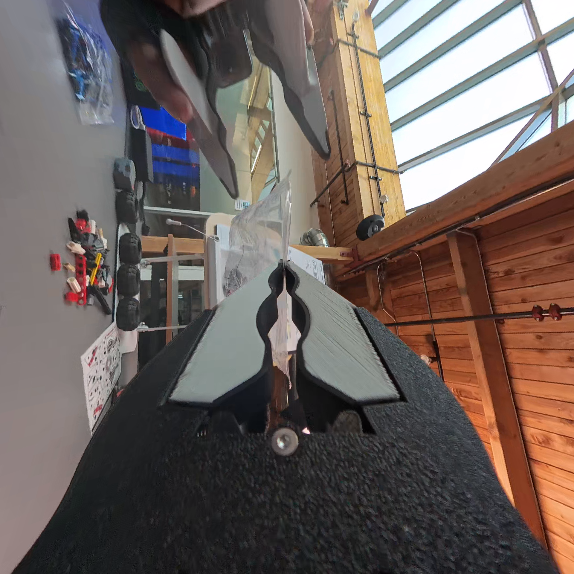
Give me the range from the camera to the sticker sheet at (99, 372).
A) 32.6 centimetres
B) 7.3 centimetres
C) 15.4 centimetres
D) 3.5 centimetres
A

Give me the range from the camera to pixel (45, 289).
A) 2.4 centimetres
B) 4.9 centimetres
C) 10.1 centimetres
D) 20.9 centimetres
D

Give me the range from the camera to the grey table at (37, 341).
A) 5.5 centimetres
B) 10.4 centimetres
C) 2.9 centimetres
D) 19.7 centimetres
D

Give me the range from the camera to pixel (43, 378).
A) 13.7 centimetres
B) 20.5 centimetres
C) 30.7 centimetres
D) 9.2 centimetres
B

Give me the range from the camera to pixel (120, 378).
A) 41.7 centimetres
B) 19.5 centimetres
A

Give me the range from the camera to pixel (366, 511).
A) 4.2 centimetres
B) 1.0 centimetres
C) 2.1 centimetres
A

